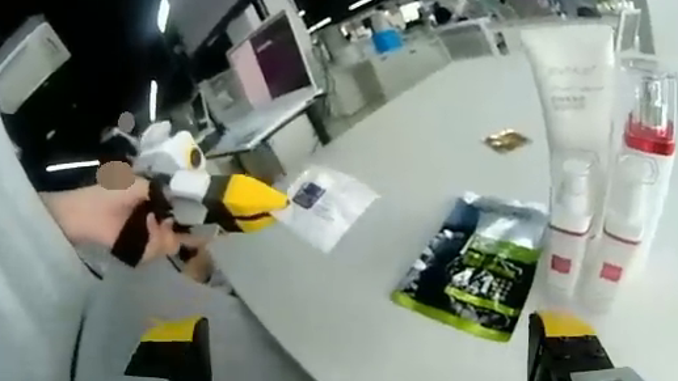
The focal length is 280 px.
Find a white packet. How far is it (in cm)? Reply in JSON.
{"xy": [327, 207], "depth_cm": 20.1}
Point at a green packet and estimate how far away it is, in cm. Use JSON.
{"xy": [472, 266], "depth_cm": 23.3}
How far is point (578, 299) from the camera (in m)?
0.15
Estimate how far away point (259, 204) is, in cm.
19.7
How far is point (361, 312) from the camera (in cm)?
24.6
